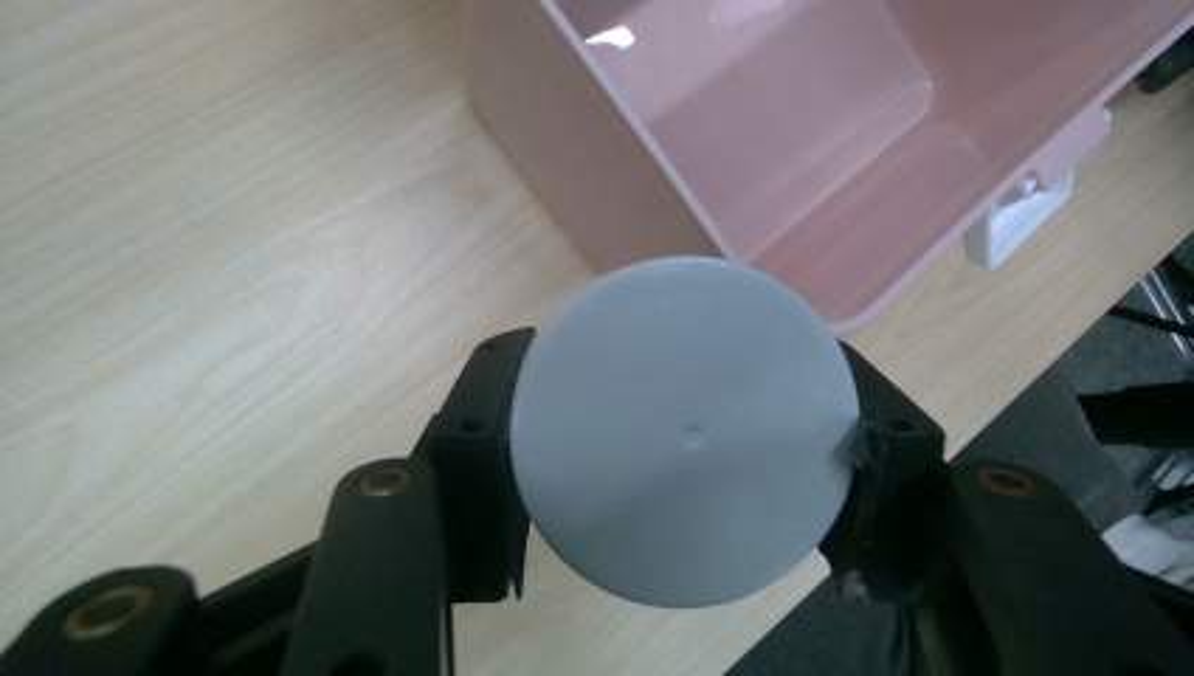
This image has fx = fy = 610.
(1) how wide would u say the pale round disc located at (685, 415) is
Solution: The pale round disc located at (685, 415) is roughly 1.7 in across.
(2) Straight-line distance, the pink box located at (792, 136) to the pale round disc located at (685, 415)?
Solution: The Euclidean distance from the pink box located at (792, 136) to the pale round disc located at (685, 415) measures 10.1 in.
